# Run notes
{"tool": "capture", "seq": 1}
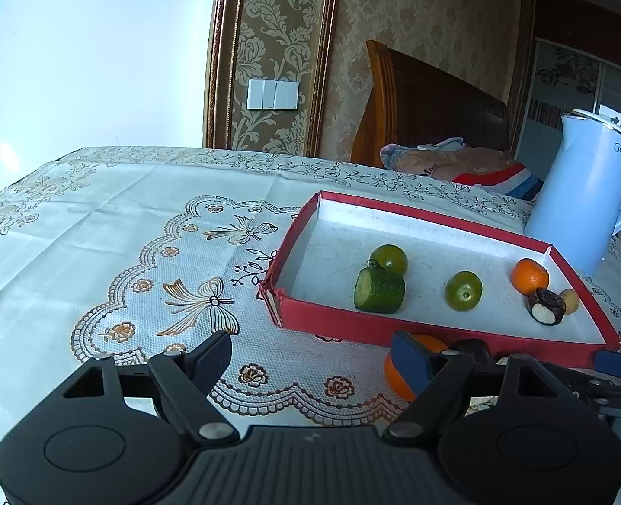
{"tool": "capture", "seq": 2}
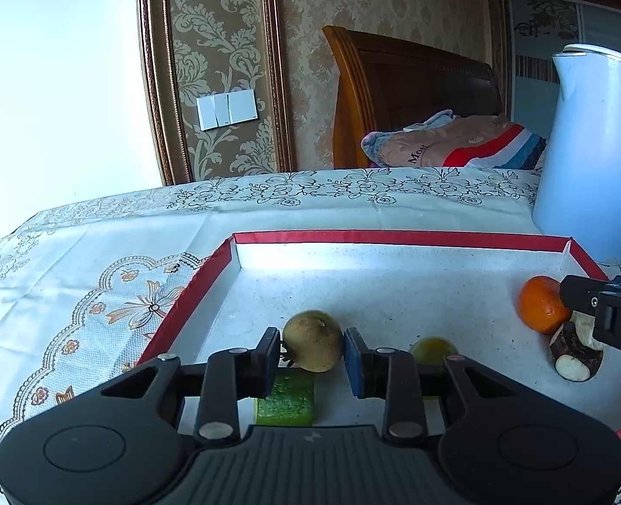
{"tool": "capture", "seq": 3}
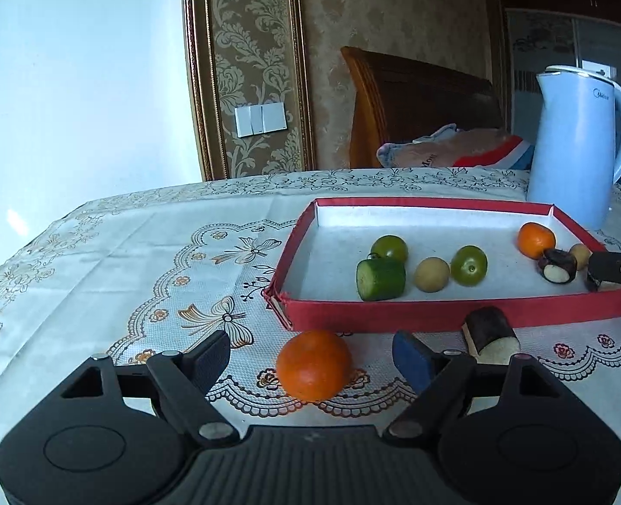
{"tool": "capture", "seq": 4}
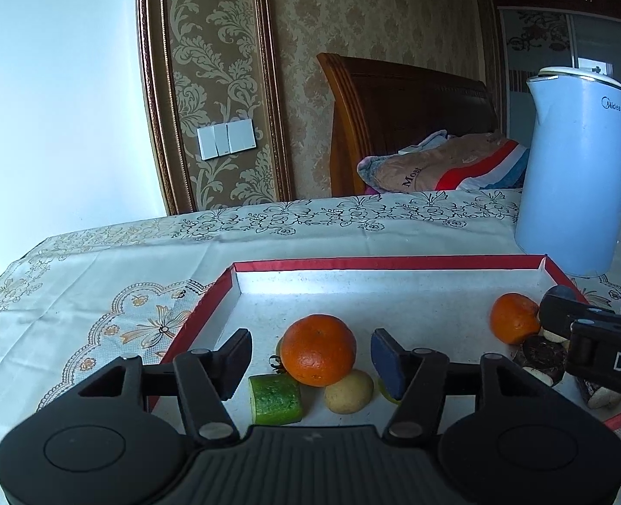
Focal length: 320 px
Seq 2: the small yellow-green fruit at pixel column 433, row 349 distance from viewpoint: 15.3 cm
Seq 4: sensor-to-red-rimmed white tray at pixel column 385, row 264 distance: 28.9 cm
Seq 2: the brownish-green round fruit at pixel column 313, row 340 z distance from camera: 17.1 cm
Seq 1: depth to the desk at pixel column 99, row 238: 28.6 cm
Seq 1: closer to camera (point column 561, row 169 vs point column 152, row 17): point column 561, row 169
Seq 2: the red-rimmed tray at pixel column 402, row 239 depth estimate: 25.8 cm
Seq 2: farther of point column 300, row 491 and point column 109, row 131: point column 109, row 131
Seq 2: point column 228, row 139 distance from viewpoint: 83.7 cm
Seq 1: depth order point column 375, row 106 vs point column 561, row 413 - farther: point column 375, row 106
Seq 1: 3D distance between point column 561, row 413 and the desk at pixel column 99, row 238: 36.9 cm
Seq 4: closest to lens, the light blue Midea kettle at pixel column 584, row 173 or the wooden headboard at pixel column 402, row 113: the light blue Midea kettle
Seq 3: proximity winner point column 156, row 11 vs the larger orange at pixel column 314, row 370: the larger orange at pixel column 314, row 370
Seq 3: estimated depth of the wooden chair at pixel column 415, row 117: 132.8 cm
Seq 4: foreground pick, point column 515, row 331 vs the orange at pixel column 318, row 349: the orange at pixel column 318, row 349
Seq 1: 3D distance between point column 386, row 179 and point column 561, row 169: 30.8 cm
